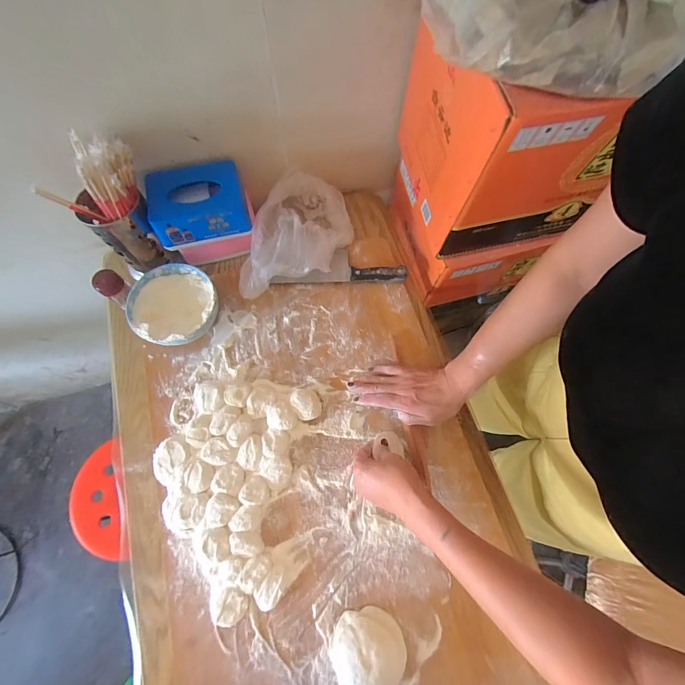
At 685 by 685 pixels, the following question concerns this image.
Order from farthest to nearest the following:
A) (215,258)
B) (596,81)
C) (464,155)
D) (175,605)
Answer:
(215,258)
(175,605)
(464,155)
(596,81)

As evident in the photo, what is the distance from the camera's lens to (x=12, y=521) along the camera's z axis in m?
1.134

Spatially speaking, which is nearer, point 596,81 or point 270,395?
point 596,81

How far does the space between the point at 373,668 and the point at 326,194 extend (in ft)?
2.554

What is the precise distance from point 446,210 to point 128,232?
51.9 cm

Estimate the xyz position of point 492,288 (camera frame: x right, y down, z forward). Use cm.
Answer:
(33.8, -12.0, 76.6)

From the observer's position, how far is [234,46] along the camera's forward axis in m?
0.490

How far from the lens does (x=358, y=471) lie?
0.470 meters

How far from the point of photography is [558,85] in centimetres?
32.9

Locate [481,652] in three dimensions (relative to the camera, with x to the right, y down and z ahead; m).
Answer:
(0.190, 0.423, 0.465)

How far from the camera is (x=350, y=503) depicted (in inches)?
20.97

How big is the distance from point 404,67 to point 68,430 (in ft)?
4.947

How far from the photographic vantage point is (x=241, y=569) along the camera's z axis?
1.601 ft

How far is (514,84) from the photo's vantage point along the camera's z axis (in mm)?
341

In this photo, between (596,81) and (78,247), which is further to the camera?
(78,247)

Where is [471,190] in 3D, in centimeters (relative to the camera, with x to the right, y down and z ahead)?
(16.6, -19.6, 43.8)

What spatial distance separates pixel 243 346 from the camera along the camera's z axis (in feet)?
2.028

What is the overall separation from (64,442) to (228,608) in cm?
113.5

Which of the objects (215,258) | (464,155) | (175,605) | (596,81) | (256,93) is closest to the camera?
(596,81)

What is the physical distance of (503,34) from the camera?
1.017 ft

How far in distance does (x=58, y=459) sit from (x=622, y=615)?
5.439 ft

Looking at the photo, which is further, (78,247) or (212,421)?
(78,247)

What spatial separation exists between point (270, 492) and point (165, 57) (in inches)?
26.39
